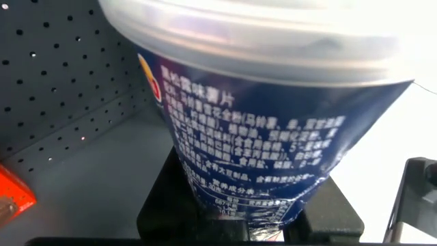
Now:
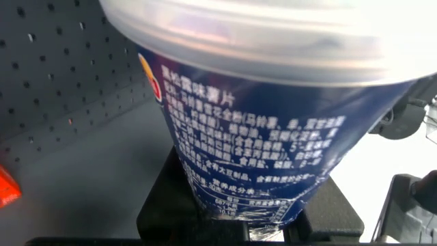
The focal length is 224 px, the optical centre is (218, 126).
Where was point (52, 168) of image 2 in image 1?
[63, 176]
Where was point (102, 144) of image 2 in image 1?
[108, 150]
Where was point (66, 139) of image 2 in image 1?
[74, 148]
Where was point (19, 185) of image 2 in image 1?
[34, 193]
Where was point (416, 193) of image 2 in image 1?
[432, 177]
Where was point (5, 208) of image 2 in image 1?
[22, 214]
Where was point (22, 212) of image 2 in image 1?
[39, 218]
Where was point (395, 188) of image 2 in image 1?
[409, 173]
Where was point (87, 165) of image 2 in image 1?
[95, 171]
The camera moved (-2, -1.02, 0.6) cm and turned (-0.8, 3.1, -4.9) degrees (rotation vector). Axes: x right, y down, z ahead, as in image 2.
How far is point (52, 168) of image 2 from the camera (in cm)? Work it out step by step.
In image 1: (63, 176)
Lens distortion: small
With the camera's turn undone = (63, 176) rotated by (0.8, -3.1, 4.9) degrees = (41, 160)
Disparity in x = 41 - 52 = -11 px
Pixels from centre = 41 - 218 = -177 px
Depth = (focal length * move right - pixels from centre * move ahead) / disparity = (224 * (-2) - (-177) * 0.6) / (-11) = (-448 - (-106.2)) / (-11) = -341.8 / (-11) = 31.1 cm
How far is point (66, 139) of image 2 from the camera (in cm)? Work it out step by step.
In image 1: (74, 148)
Lens distortion: small
With the camera's turn undone = (74, 148) rotated by (0.8, -3.1, 4.9) degrees = (55, 132)
Disparity in x = 55 - 66 = -11 px
Pixels from centre = 55 - 218 = -163 px
Depth = (focal length * move right - pixels from centre * move ahead) / disparity = (224 * (-2) - (-163) * 0.6) / (-11) = (-448 - (-97.8)) / (-11) = -350.2 / (-11) = 31.8 cm
